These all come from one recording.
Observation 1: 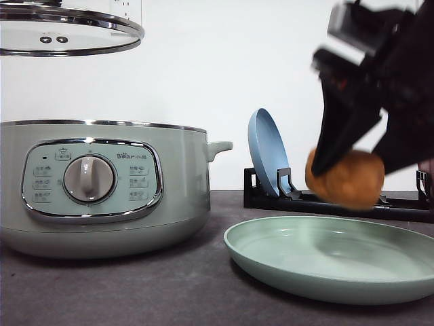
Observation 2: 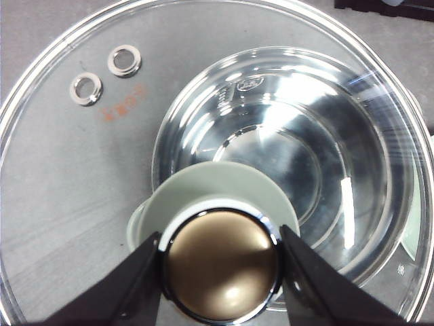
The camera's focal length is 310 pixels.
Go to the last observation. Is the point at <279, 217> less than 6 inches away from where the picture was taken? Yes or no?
Yes.
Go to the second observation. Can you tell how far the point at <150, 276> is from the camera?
3.3 inches.
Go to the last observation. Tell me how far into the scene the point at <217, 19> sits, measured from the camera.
17.9 inches.
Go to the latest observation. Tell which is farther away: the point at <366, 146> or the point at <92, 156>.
The point at <92, 156>.
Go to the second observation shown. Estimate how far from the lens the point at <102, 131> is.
16.6 inches.
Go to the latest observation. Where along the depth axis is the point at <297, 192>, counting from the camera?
15.0 inches.
